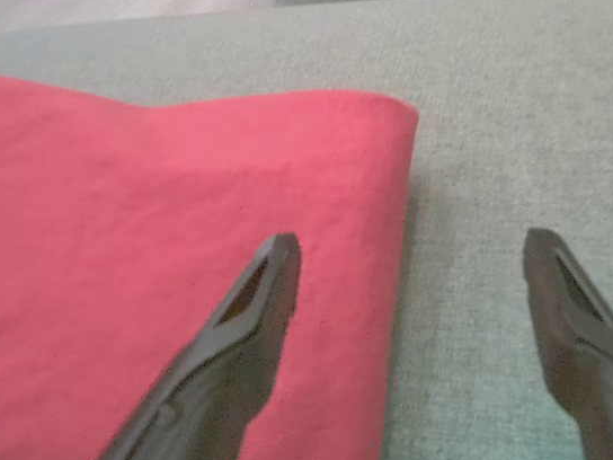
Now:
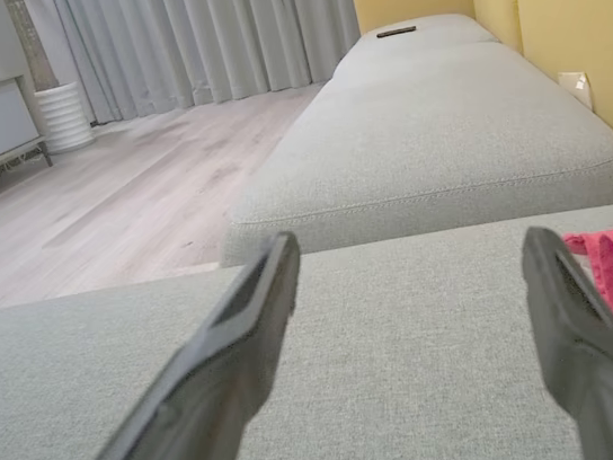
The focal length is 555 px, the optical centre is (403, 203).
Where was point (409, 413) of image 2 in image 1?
hidden
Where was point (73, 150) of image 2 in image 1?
out of view
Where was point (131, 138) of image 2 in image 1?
out of view
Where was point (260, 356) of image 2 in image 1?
on the gripper
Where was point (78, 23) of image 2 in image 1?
out of view
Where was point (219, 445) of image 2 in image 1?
on the gripper
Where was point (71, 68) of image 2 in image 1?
out of view
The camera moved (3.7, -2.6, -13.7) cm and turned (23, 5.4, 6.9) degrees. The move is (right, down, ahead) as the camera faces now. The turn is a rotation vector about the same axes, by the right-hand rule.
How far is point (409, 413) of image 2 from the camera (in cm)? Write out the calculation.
Match in image 1: hidden, so can't triangulate
Depth ≈ 27.0 cm
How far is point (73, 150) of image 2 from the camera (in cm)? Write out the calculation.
Match in image 1: out of view, so can't triangulate
Depth ≈ 329.7 cm
